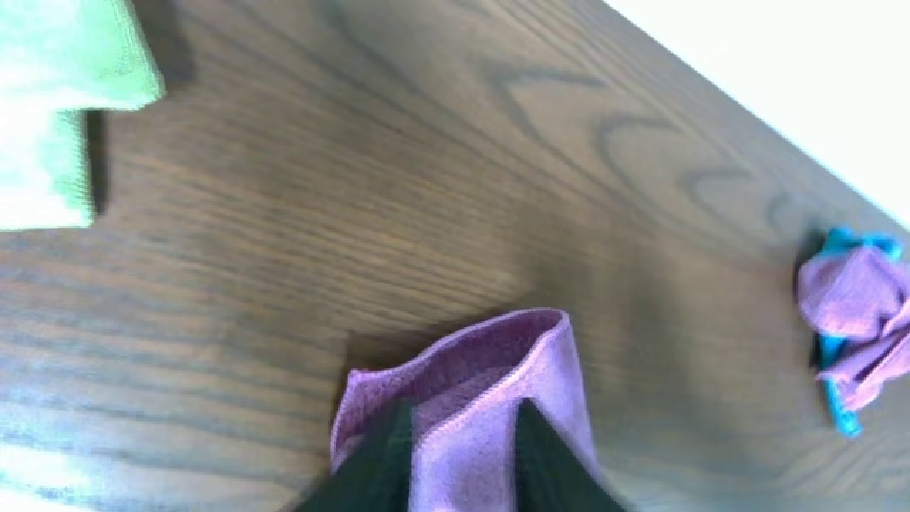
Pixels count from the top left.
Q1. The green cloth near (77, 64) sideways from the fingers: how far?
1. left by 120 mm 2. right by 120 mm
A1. 1

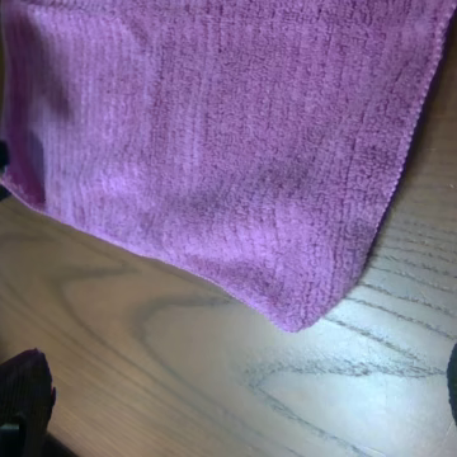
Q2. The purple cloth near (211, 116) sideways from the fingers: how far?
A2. Left by 16 mm.

